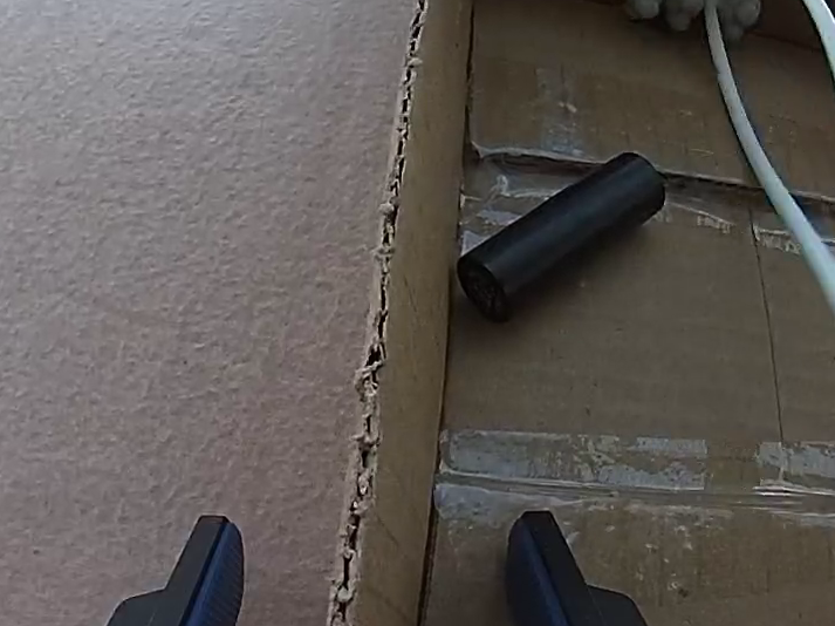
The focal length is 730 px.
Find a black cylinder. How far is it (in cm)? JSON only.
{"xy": [561, 237], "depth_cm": 14.6}
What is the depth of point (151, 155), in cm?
17.7
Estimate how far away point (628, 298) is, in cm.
15.5
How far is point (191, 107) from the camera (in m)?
0.186
